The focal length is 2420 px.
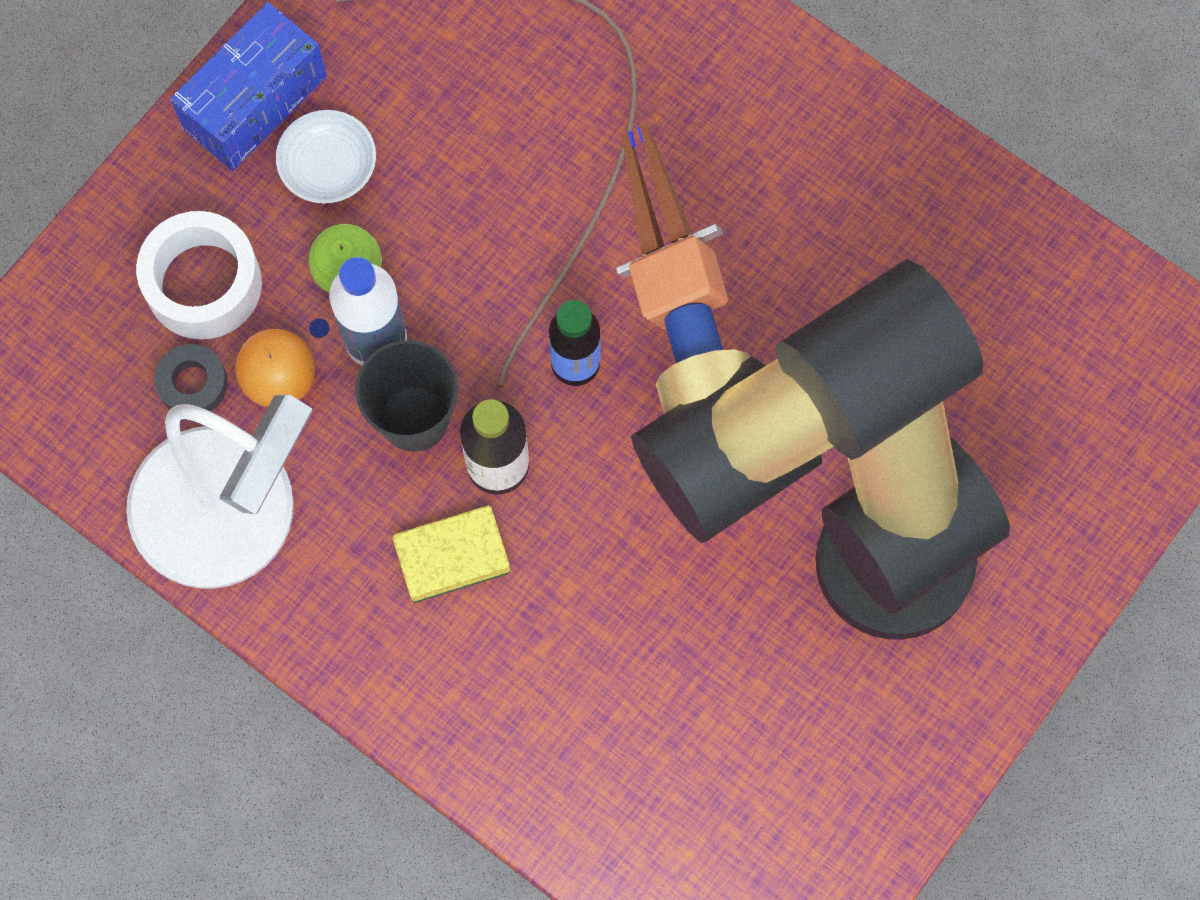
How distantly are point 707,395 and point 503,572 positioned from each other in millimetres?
304

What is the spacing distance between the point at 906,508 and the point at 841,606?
21.6 centimetres

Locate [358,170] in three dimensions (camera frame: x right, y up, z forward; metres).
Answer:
(-0.223, 0.258, 2.234)

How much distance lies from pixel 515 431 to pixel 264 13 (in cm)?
47.5

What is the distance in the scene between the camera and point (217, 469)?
214.5 centimetres

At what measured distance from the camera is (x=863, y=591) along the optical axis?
6.884 feet

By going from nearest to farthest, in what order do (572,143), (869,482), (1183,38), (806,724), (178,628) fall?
(869,482), (806,724), (572,143), (178,628), (1183,38)

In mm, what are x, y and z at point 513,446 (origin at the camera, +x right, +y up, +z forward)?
(-73, 3, 2050)

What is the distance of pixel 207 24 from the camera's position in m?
2.992

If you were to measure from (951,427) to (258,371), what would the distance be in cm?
62.0

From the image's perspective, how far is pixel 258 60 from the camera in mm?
2191

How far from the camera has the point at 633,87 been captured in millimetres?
2256

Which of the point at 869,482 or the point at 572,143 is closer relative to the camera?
the point at 869,482

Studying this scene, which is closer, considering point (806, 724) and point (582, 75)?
point (806, 724)

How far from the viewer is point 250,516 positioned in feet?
7.000

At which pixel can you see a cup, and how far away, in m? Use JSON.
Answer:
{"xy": [407, 394], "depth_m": 2.178}

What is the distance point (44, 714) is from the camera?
2764 millimetres

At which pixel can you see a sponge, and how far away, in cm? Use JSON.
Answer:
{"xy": [451, 554], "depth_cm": 211.4}

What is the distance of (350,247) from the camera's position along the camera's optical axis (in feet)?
7.074
